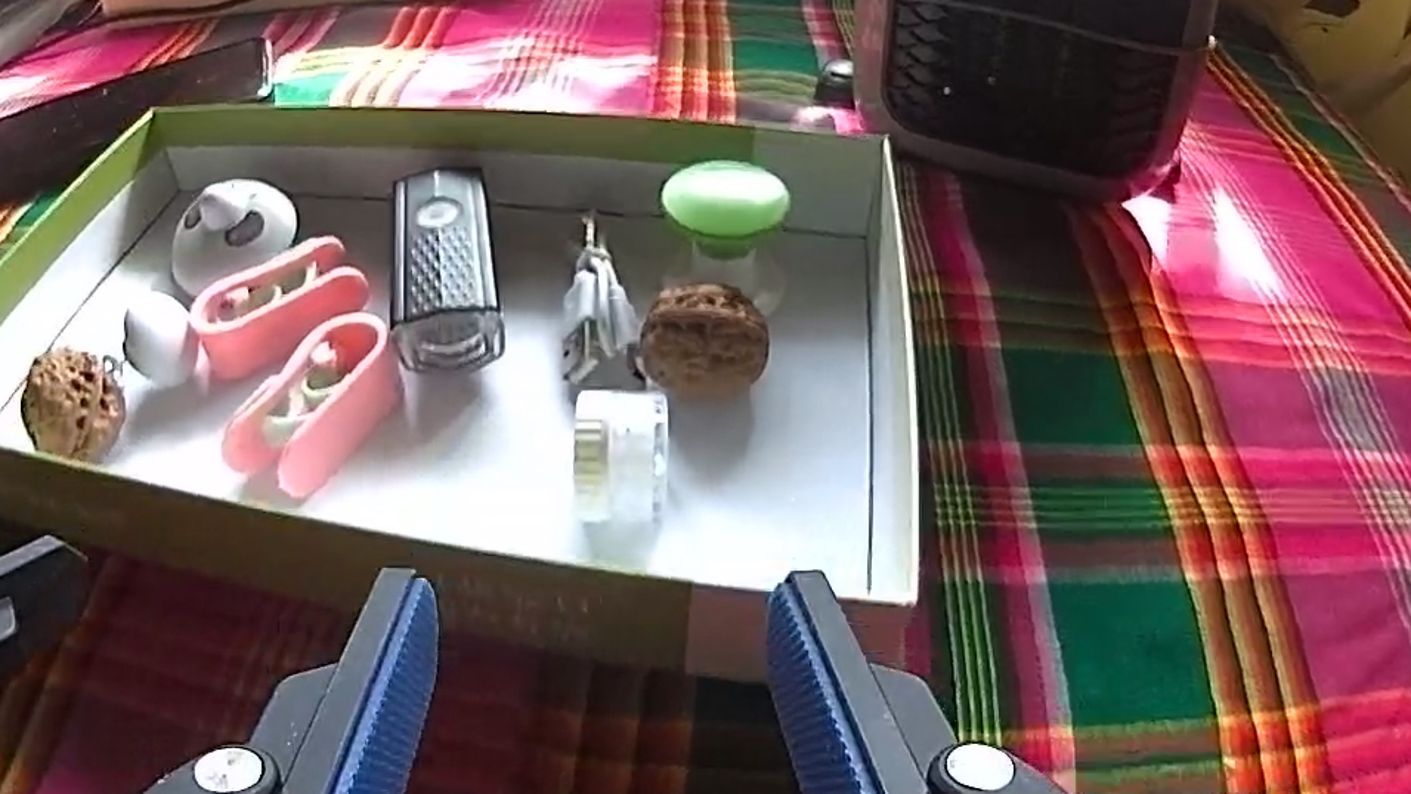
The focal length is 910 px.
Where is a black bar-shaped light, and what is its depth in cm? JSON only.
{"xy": [442, 262], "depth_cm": 22.2}
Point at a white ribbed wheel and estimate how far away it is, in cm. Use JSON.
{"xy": [619, 454], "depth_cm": 17.4}
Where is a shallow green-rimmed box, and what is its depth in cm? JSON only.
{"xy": [897, 351], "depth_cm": 18.6}
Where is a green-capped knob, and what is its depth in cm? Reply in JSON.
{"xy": [723, 210], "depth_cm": 21.8}
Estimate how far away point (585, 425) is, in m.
0.177
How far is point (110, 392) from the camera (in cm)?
20.5
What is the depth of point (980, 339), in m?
0.229
